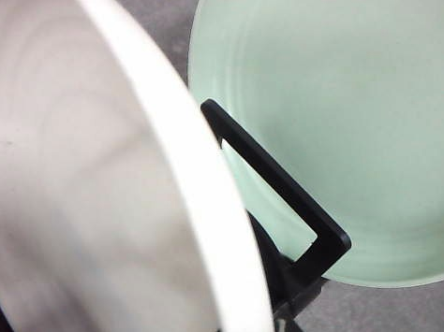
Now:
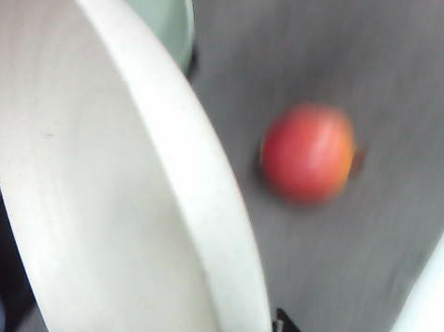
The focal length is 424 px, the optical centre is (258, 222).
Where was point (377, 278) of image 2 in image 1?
out of view
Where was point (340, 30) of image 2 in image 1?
out of view
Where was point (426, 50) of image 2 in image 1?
out of view
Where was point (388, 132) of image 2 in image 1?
out of view
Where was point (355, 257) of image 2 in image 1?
out of view
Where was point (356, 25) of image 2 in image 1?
out of view
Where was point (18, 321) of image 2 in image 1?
out of view
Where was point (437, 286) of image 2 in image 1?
out of view
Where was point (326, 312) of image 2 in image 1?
out of view
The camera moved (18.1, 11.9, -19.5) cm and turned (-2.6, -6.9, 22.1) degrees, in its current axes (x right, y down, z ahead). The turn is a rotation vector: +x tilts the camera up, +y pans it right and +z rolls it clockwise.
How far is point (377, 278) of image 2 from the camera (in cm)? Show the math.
In image 1: out of view, so can't triangulate
Estimated depth ≈ 37.8 cm
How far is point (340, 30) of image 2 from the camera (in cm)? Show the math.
In image 1: out of view, so can't triangulate
Estimated depth ≈ 47.1 cm
